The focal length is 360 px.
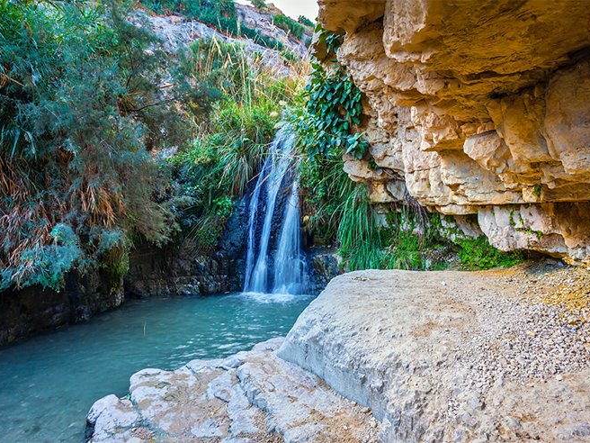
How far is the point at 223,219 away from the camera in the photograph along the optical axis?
713cm

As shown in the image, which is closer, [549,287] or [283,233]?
[549,287]

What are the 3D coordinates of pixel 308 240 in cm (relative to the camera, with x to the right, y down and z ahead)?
(24, 35, 661)

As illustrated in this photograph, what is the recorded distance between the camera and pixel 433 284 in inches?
112

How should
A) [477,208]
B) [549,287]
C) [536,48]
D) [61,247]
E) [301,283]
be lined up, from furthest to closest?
[301,283] > [61,247] > [477,208] > [549,287] > [536,48]

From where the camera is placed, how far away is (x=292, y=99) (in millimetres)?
8305

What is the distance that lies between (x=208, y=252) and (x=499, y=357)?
6.01 metres

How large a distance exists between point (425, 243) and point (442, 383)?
127 inches

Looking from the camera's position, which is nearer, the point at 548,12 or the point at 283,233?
the point at 548,12

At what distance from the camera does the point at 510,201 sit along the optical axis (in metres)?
2.81

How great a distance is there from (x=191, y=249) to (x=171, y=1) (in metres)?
12.9

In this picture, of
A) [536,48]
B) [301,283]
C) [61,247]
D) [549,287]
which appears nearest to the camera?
[536,48]

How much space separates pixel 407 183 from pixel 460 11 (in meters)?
2.74

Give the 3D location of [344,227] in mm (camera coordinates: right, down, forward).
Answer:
(756, 88, 5481)

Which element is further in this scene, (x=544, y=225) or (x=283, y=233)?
(x=283, y=233)

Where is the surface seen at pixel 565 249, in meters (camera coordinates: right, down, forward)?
(1.97, 0.21, 2.63)

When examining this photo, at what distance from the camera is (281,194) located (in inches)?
275

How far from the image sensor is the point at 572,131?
167 centimetres

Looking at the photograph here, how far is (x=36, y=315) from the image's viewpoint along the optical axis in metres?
4.75

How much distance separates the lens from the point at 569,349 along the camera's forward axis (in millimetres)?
1660

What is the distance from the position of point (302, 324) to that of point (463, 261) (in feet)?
7.56

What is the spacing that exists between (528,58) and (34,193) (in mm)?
5029

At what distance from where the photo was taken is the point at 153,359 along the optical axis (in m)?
3.91
